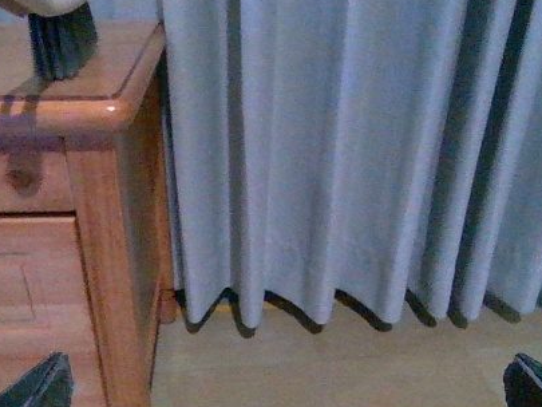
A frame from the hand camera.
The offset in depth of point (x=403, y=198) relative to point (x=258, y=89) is 12 cm.
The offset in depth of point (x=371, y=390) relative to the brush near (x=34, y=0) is 41 cm.
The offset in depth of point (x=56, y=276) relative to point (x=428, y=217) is -43 cm.
